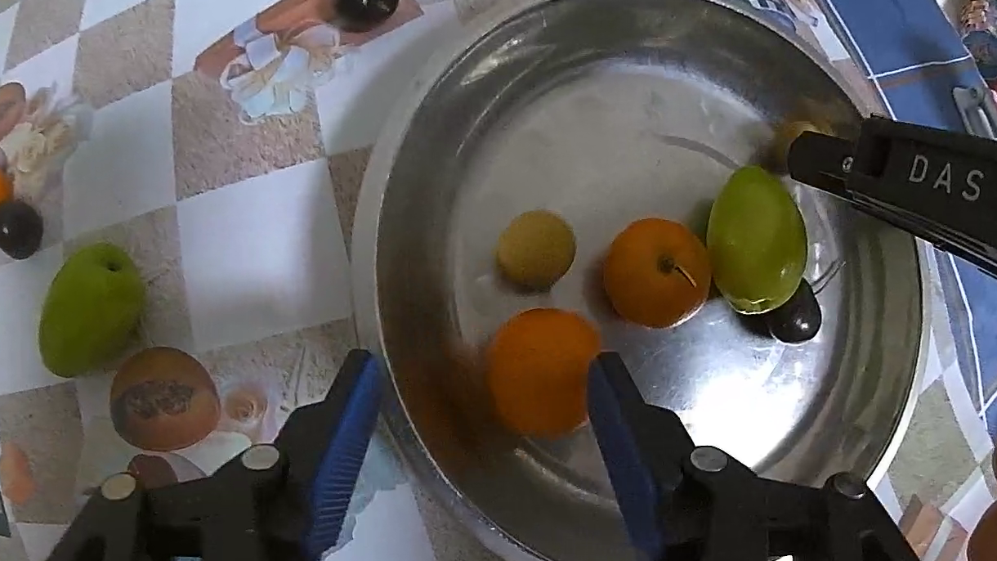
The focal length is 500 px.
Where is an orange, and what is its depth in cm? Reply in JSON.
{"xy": [540, 356], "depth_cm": 13.9}
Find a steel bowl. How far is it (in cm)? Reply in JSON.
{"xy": [608, 101], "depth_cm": 19.7}
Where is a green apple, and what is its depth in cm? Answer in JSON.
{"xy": [95, 293], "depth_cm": 13.5}
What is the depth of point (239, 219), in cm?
17.6
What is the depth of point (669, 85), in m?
0.202
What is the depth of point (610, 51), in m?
0.195
